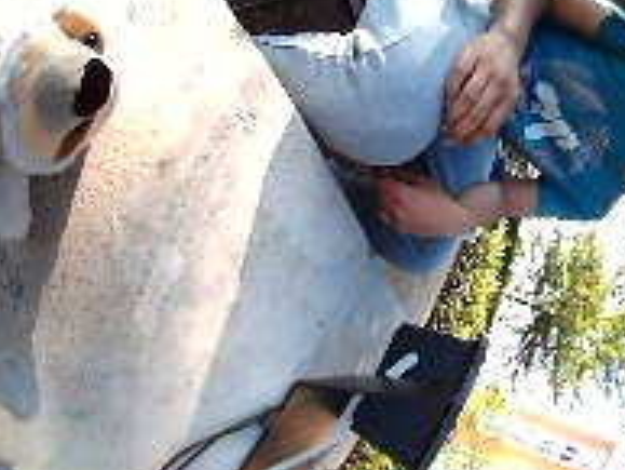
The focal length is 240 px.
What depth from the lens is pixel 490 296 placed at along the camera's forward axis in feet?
12.780

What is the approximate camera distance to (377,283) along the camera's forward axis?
1.705ft

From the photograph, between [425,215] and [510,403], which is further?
[510,403]

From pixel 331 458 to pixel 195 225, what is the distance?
143.46 inches

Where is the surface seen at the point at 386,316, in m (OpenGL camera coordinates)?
(0.210, -0.229, -0.649)

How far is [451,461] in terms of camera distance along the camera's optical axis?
3343 millimetres

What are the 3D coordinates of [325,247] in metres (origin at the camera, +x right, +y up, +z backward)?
(0.018, -0.018, -0.338)

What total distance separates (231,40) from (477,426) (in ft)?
21.363

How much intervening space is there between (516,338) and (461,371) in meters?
5.239

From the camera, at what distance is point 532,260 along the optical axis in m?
3.879

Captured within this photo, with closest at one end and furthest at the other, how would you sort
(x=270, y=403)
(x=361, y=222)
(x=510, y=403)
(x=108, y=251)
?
(x=108, y=251) → (x=270, y=403) → (x=361, y=222) → (x=510, y=403)

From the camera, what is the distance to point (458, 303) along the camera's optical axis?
12.437 feet

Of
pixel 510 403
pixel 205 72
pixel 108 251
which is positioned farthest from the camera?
pixel 510 403

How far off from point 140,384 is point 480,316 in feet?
15.481

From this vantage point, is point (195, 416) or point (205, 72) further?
point (195, 416)

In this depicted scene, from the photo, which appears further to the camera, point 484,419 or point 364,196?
point 484,419

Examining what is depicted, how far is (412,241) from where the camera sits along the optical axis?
1.406ft

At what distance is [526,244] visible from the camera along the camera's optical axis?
405.1 centimetres

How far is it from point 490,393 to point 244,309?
612.1cm

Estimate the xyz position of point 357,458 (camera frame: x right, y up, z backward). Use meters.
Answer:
(0.720, -3.822, -3.114)

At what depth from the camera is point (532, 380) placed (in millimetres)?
3245

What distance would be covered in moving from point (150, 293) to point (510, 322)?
5.951 meters

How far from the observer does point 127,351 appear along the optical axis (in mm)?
158
